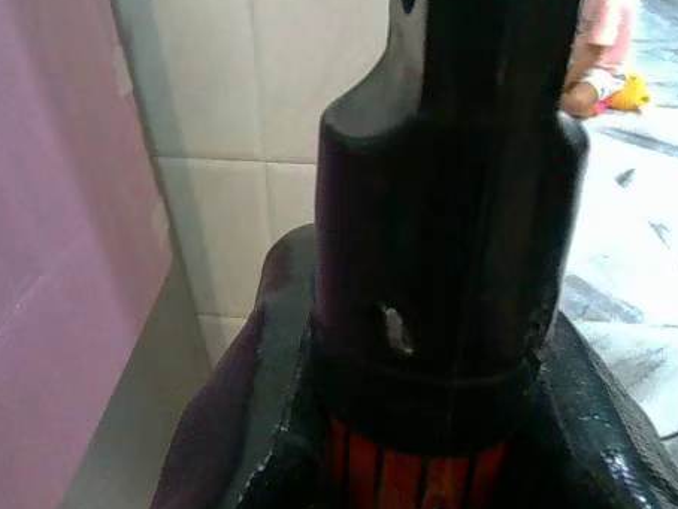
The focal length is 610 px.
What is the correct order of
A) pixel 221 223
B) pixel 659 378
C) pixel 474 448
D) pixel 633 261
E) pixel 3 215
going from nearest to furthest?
pixel 474 448 → pixel 3 215 → pixel 221 223 → pixel 659 378 → pixel 633 261

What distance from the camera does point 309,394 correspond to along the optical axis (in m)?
0.061

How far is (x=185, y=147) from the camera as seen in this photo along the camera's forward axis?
63.5cm

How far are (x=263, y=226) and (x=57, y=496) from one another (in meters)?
0.359

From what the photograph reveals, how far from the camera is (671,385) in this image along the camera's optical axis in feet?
3.351

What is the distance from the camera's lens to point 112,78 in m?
0.453

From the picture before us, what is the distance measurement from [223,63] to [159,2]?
0.247ft

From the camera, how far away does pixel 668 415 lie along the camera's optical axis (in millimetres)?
977

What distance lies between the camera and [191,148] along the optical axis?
63.5 cm

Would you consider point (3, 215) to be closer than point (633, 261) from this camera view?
Yes

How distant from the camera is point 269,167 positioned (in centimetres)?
63.1

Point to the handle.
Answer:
(448,191)

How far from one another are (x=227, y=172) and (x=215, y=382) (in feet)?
1.963

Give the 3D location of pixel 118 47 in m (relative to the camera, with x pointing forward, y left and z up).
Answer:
(0.463, 0.166, 0.157)

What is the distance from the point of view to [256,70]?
22.55 inches

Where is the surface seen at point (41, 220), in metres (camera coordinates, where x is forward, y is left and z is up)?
(0.363, 0.175, 0.020)

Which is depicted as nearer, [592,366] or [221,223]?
[592,366]

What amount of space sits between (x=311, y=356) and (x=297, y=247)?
2.4cm
